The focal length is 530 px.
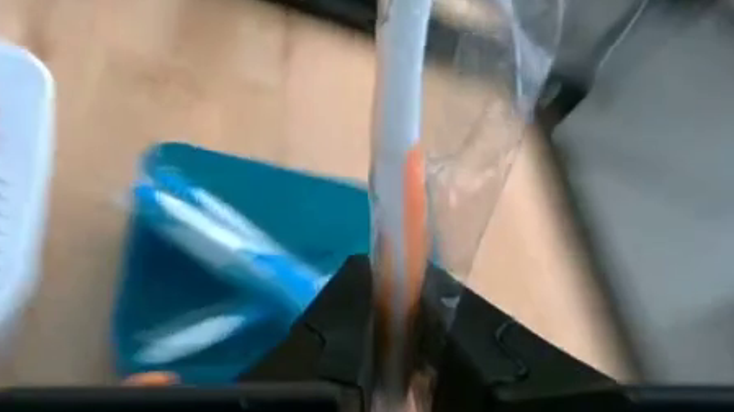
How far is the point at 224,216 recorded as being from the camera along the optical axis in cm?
28.6

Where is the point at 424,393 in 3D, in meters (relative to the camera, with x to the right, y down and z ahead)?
(0.009, 0.029, 0.084)

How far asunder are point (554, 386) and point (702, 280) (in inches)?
107.53

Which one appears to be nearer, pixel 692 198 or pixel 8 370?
pixel 8 370

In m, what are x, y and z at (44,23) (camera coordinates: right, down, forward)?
(-0.241, -0.136, 0.370)

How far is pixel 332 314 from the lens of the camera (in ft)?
0.250

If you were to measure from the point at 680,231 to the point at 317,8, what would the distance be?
2.544 meters

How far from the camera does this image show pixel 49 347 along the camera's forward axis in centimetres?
26.3

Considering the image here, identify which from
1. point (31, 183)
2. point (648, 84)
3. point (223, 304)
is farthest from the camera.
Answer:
point (648, 84)

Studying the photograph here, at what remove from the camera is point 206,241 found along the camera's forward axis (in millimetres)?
273

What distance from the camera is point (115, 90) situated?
0.369m

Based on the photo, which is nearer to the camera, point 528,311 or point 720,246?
point 528,311

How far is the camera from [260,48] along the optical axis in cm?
47.3

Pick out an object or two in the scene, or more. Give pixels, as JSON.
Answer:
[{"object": "wrapped toothbrush", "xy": [398, 103]}]

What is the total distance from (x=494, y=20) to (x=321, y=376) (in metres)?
0.094

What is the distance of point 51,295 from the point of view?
27.6cm

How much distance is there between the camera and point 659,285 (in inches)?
86.66

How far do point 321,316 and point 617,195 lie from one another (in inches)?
104.32
